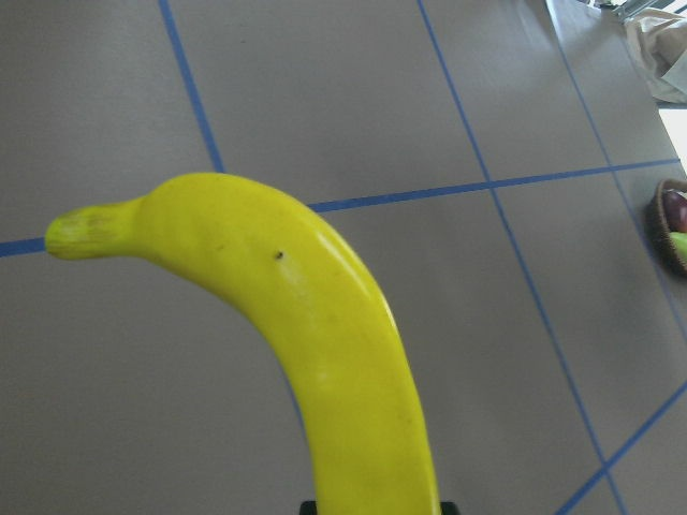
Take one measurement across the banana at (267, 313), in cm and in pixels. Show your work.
Real size ≈ 11.2 cm
Edges: (145, 195), (434, 475)
Apparent size = √((434 − 145)² + (475 − 195)²) = 402 px
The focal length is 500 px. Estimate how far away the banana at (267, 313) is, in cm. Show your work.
Depth = focal length × real size / apparent size = 500 × 11.2 / 402 = 13.9 cm
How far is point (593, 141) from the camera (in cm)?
91.5
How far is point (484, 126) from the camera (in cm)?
71.7
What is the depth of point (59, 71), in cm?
38.9
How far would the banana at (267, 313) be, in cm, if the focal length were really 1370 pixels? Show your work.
Depth = focal length × real size / apparent size = 1370 × 11.2 / 402 = 38.2 cm
